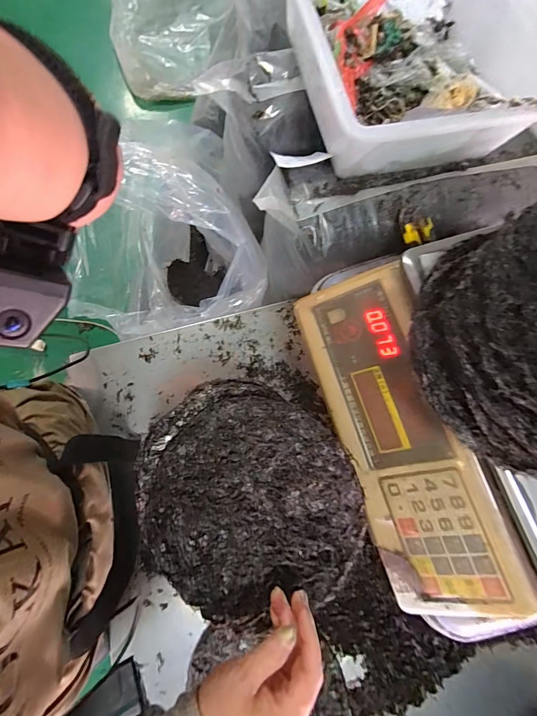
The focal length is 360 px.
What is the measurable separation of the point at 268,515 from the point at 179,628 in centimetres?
29.3

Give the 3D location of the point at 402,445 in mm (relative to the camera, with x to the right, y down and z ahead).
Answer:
(126, 78, 390)

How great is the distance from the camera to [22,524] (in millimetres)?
240

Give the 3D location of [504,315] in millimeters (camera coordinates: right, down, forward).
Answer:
(167, -37, 282)

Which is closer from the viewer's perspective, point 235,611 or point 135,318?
point 235,611

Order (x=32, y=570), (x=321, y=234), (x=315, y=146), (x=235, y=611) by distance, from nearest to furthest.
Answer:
(x=32, y=570), (x=235, y=611), (x=321, y=234), (x=315, y=146)

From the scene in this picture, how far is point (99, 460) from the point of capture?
411 mm

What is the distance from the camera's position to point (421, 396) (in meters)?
0.382

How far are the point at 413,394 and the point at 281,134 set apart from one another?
1.395 feet

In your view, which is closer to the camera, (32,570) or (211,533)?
(32,570)

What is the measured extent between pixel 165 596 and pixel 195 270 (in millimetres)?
744

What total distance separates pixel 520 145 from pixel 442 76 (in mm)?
160

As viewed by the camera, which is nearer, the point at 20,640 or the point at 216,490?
the point at 20,640

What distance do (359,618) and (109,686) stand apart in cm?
37.4

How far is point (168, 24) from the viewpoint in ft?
4.208

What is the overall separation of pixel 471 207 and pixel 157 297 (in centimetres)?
69.2

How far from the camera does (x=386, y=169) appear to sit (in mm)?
476

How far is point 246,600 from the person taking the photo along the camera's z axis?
0.363 meters

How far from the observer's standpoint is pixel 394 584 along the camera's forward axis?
402 millimetres

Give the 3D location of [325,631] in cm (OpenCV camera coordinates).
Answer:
(6.6, 35.0, 55.0)

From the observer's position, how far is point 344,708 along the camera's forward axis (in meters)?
0.539

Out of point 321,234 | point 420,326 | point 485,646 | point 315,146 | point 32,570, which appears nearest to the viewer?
point 32,570

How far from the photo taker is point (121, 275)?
2.870ft
